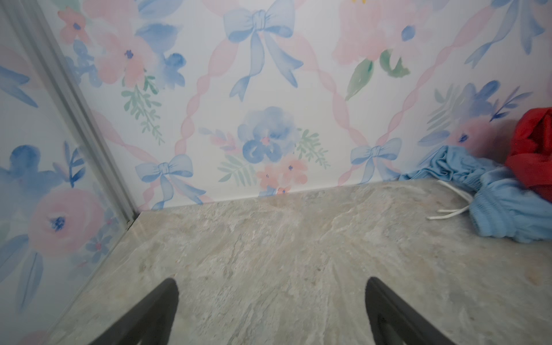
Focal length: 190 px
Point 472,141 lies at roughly 0.547 meters from the camera.
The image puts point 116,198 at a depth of 0.491 meters.
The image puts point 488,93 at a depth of 0.491 meters.
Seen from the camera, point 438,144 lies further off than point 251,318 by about 0.262 meters.
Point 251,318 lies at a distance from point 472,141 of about 0.715 meters.
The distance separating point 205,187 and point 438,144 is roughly 0.663 meters.
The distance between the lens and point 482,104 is 0.503 meters.
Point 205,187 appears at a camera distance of 0.534 meters.
